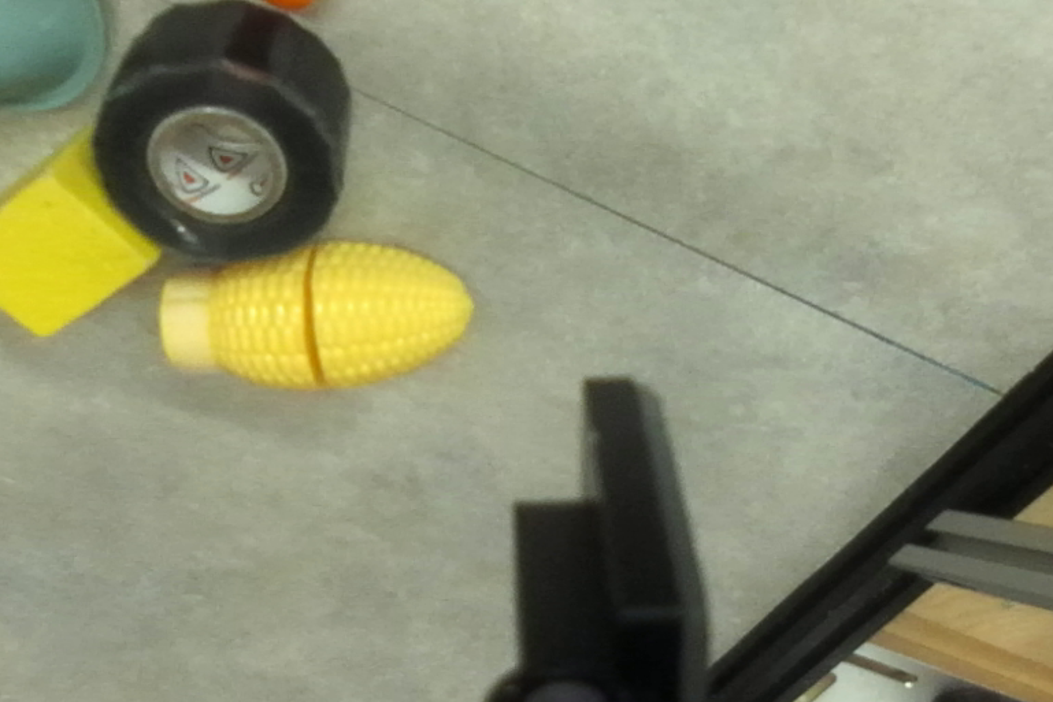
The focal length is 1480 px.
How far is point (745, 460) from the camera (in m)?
0.439
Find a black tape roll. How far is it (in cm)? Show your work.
Position in the image: (227, 104)
Endpoints: (107, 95), (341, 165)
Span in the image = sqrt((341 - 107)**2 + (165 - 95)**2) = 244 px
Actual span ~ 5.3 cm
Depth = focal length * actual span / span in the image = 1480 * 5.3 / 244 = 32.1 cm
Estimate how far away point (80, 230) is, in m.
0.347
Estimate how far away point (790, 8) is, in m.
0.337
